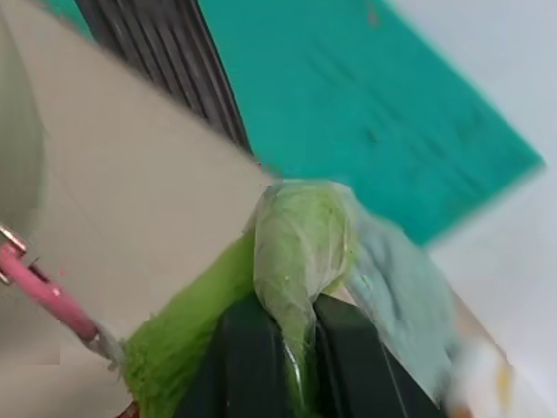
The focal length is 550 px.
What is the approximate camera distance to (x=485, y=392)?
418 mm

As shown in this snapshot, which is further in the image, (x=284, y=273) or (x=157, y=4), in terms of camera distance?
(x=157, y=4)

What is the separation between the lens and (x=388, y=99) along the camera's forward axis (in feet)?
1.432

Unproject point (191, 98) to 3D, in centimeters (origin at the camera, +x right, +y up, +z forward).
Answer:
(-6.7, 8.5, 42.9)

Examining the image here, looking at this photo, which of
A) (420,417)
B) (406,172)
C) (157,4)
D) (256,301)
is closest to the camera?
(420,417)

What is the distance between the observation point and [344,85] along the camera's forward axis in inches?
16.85

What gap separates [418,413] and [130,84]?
1.286 feet

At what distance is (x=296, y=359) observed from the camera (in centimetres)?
7.7

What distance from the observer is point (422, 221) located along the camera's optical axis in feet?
1.642

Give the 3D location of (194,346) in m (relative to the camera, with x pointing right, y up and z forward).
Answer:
(-0.014, -0.024, 0.094)

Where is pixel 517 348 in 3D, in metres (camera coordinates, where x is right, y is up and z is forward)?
(0.260, -0.153, 0.611)

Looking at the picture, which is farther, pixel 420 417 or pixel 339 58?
pixel 339 58

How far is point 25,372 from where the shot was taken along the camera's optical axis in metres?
0.204

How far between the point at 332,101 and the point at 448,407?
0.797ft

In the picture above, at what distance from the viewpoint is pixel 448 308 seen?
1.525 ft

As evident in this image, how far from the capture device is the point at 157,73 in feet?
1.363

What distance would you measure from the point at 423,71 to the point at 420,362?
21.3 centimetres

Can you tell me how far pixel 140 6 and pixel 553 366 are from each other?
0.542m

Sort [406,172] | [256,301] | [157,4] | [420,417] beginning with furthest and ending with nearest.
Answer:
[406,172] → [157,4] → [256,301] → [420,417]

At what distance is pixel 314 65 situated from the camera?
0.417 metres

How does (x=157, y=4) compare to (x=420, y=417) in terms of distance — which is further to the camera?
(x=157, y=4)
